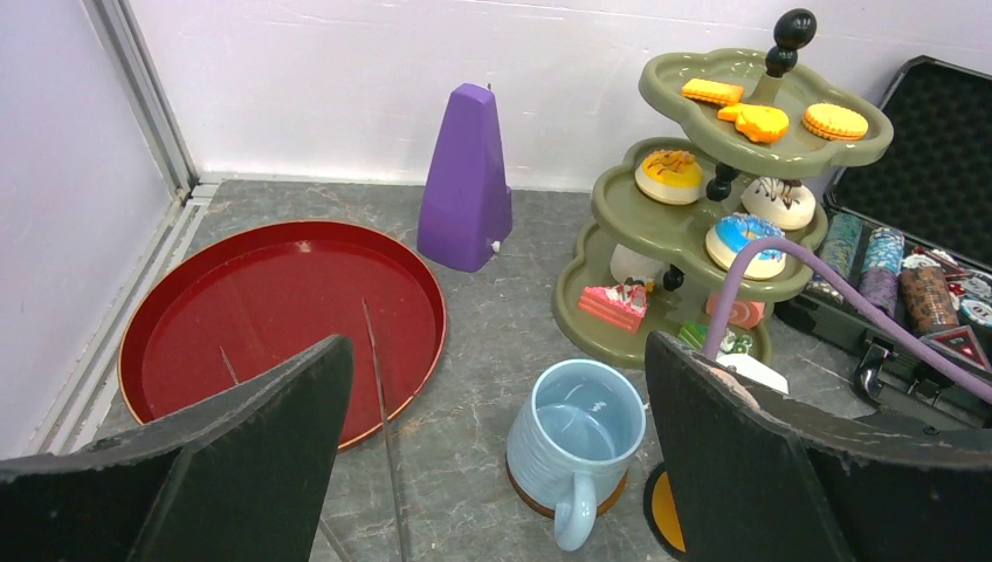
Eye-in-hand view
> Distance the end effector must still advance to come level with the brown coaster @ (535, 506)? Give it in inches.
That'd be 1.6 inches.
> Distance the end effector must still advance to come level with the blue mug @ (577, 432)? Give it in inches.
That'd be 4.2 inches.
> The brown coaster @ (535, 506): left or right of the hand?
My answer: right.
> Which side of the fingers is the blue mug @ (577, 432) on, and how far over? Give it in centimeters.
Roughly 6.9 centimeters right for the blue mug @ (577, 432).
